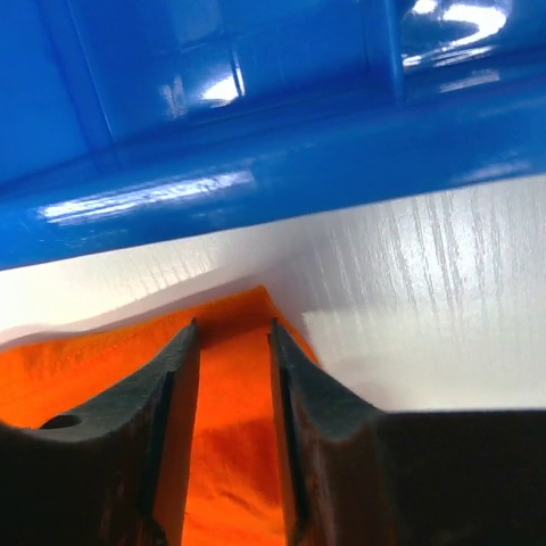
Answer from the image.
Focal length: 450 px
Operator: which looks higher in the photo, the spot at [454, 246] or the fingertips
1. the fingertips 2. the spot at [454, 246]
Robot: 2.
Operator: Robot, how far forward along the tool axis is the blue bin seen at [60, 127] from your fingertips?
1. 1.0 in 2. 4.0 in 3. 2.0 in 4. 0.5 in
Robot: 1.
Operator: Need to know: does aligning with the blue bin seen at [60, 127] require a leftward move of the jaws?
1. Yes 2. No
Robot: 1.
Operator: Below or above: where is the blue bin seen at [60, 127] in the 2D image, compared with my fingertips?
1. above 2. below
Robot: 1.
